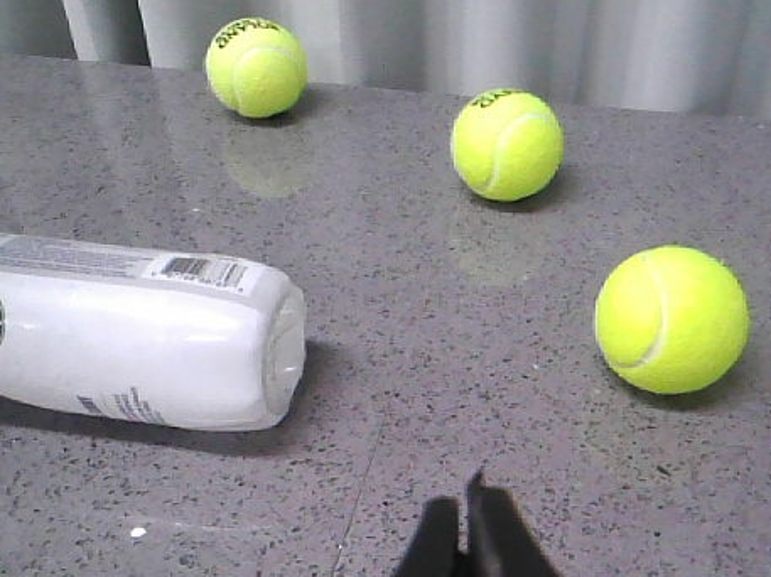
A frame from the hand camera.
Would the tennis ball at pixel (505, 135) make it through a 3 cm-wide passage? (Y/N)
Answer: N
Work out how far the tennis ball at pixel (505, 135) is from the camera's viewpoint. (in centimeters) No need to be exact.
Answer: Roughly 48 cm
